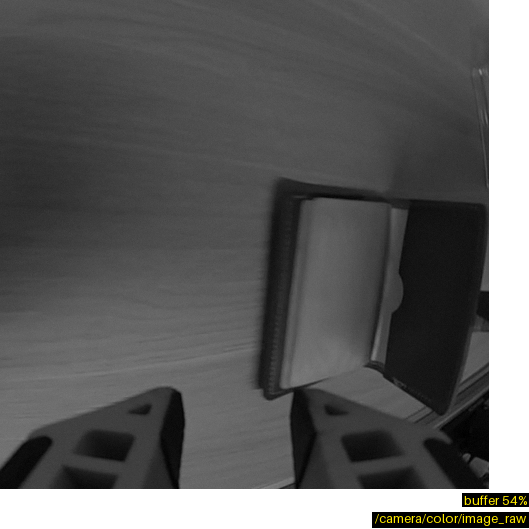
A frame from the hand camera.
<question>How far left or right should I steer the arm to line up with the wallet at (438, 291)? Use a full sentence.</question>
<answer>Laterally, the wallet at (438, 291) lies away from the gripper tips by 10.5cm to the right.</answer>
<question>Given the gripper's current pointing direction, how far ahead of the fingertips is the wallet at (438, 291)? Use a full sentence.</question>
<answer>Along the tool axis, the wallet at (438, 291) sits beyond the tool tip by 8.4cm.</answer>
